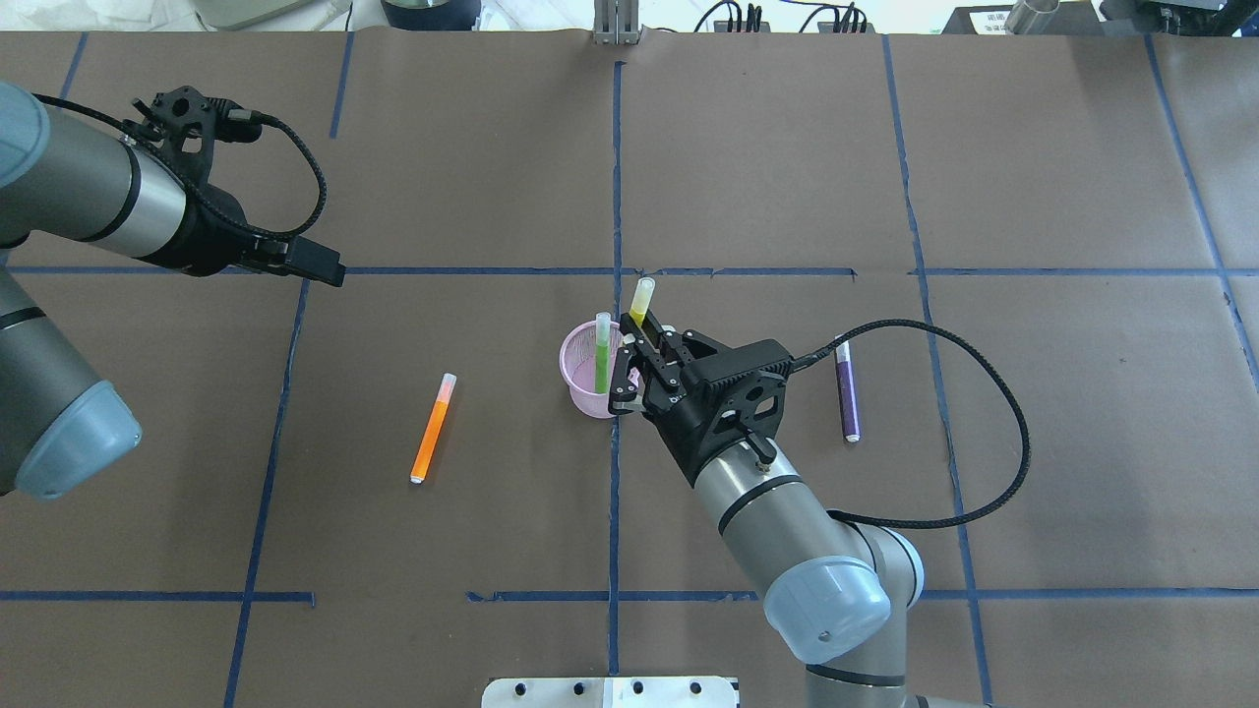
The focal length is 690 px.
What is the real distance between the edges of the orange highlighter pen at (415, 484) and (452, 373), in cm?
13.7
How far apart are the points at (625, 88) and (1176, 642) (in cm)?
95.9
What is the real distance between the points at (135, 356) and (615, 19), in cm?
77.6
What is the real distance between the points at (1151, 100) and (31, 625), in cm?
156.7
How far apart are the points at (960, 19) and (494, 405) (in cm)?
96.2
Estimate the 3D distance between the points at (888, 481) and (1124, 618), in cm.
28.3
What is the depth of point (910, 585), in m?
0.548
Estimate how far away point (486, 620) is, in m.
0.746
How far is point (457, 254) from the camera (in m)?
0.902
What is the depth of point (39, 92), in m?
0.983
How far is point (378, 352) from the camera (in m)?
0.855
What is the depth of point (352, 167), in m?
0.946
